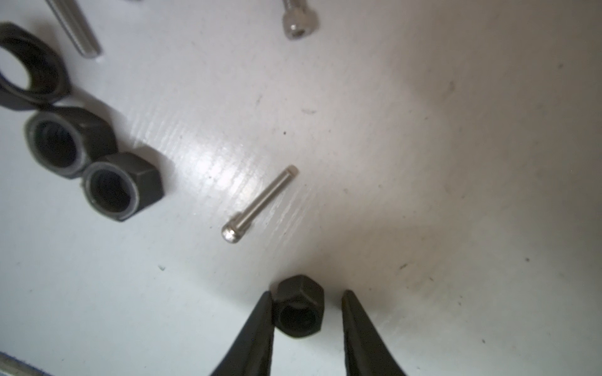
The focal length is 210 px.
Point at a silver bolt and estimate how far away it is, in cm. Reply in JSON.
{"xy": [233, 230], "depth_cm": 8.1}
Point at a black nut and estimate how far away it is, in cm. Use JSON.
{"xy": [299, 293], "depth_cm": 8.3}
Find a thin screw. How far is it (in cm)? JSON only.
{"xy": [91, 49], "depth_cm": 6.9}
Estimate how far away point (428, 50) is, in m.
0.068
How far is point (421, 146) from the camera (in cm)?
7.6
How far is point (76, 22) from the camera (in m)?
0.067
